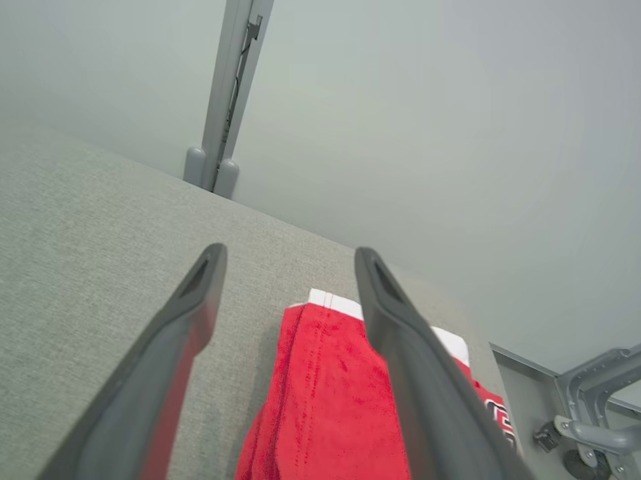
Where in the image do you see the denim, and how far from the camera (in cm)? The camera can't see the denim from here.
